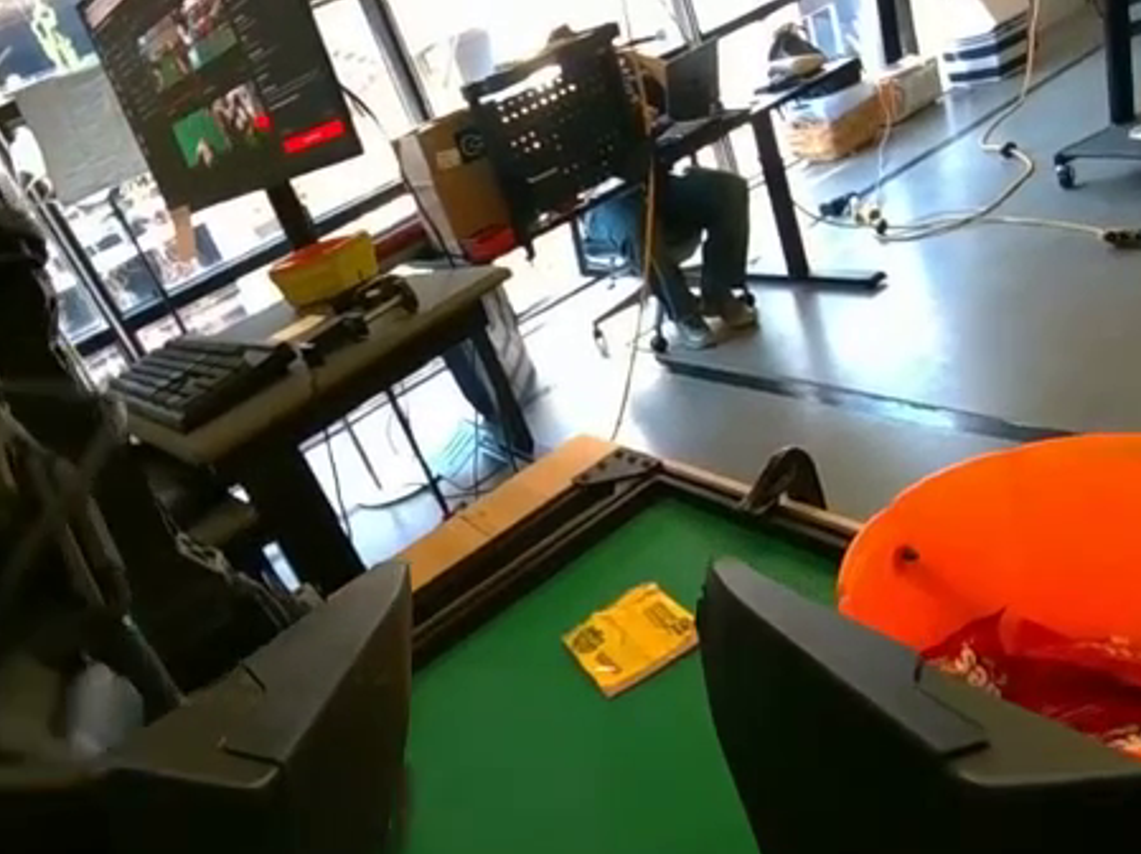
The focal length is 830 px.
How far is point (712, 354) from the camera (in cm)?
312.1
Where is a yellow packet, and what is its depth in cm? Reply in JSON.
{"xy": [634, 639], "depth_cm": 56.1}
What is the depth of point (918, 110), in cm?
481.1
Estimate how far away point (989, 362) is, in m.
2.32
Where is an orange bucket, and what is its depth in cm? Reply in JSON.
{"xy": [1109, 532], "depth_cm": 35.8}
